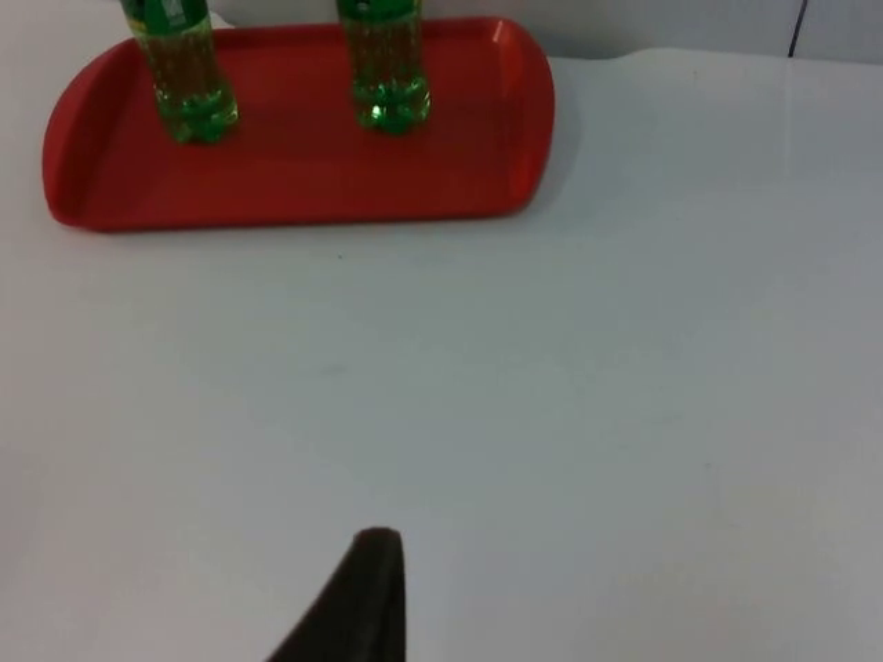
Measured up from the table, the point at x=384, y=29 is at 88 millimetres.
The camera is 393 millimetres above the table.
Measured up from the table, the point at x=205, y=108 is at 31 millimetres.
